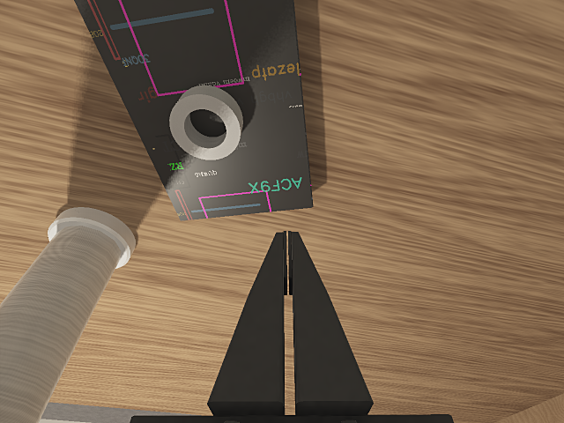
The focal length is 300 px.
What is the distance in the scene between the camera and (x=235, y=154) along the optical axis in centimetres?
26.8

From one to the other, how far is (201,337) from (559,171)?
21.56 inches

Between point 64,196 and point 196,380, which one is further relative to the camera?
point 196,380

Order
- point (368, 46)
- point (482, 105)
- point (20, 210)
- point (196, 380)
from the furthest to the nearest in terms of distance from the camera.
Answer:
point (196, 380) > point (20, 210) > point (482, 105) > point (368, 46)

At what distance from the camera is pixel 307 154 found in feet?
0.88

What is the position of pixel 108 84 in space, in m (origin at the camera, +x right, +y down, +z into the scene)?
(-0.144, -0.106, 0.253)

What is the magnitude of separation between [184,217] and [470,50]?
11.44 inches

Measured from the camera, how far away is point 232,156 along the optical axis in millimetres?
269

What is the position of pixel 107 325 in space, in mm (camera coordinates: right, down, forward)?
(-294, 192, 511)

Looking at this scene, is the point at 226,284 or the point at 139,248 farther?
the point at 226,284

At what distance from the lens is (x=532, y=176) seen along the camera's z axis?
310 millimetres

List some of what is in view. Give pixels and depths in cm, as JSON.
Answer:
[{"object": "book", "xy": [228, 61], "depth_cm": 21.8}]

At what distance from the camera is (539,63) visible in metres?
0.24

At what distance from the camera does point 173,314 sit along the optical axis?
1.595 feet

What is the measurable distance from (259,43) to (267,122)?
5.7 cm

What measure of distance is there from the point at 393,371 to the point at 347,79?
600 millimetres

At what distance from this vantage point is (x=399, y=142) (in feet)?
0.94

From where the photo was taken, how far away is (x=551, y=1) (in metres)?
0.21
